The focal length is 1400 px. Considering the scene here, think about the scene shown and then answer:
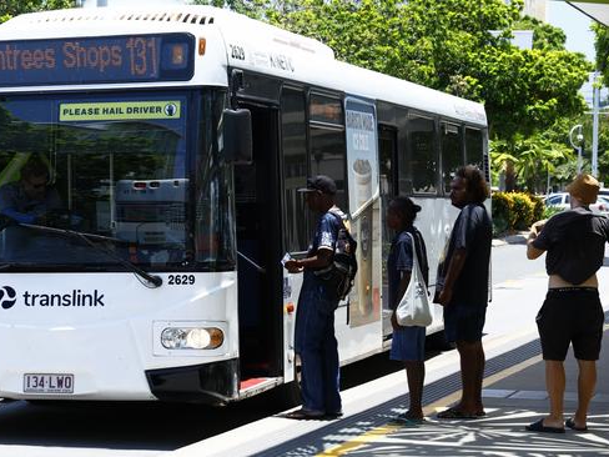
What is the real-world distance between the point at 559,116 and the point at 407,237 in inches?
1643

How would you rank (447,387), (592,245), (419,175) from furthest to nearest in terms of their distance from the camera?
(419,175), (447,387), (592,245)

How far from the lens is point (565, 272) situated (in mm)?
9363

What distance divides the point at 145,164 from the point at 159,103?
0.44m

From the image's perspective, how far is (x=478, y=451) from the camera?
890cm

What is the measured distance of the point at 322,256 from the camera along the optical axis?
1005 cm

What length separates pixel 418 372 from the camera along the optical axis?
10.3 m

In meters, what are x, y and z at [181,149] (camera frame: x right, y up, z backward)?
(-0.84, 0.54, -9.51)

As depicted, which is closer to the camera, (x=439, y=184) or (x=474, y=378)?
(x=474, y=378)

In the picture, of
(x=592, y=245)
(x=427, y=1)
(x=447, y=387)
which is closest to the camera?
(x=592, y=245)

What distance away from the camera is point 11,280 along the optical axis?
9.67 metres

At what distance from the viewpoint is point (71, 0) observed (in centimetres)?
3403

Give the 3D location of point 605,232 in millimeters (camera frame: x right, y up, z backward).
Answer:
(2015, -29, -9401)

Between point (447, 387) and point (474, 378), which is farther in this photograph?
point (447, 387)

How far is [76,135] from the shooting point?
31.7ft

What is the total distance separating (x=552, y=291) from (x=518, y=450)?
117 cm

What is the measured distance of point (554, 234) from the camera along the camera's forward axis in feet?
30.8

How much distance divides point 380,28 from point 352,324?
3245 centimetres

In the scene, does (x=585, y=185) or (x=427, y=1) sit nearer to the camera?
(x=585, y=185)

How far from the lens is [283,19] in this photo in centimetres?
4400

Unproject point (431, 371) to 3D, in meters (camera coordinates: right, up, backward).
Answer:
(1.26, -1.42, -13.94)

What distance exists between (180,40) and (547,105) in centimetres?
4056

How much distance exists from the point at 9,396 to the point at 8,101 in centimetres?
206
